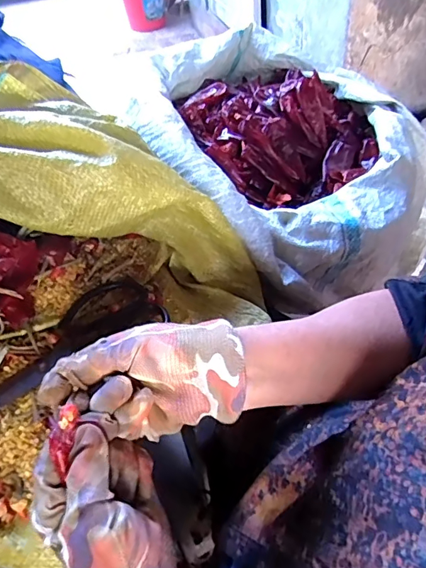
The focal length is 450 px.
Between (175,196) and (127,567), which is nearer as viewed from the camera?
(127,567)

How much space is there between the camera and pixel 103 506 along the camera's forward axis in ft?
0.903

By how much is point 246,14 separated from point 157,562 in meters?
1.920

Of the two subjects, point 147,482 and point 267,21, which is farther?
point 267,21

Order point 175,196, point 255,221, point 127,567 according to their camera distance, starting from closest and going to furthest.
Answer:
point 127,567, point 175,196, point 255,221

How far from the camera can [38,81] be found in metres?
0.488

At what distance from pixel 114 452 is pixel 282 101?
22.93 inches

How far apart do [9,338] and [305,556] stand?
30.5cm

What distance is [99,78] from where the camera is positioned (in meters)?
2.327

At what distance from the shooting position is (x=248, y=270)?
0.545 metres

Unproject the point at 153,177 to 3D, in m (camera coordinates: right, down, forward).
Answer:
(-0.059, -0.107, 0.442)

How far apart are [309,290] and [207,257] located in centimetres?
12.8

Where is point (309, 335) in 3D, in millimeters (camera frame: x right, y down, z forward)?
(70, 36, 338)

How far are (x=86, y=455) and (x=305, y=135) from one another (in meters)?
0.548

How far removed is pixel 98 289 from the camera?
476 millimetres

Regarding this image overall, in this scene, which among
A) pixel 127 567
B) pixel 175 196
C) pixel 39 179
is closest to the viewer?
pixel 127 567

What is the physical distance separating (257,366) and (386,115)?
0.467 m

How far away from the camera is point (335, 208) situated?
560 mm

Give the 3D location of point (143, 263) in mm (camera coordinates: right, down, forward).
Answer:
(-80, -26, 519)

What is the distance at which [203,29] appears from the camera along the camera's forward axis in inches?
88.26

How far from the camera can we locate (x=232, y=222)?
0.531 m

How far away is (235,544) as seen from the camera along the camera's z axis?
388 mm

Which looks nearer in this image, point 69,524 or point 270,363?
point 69,524
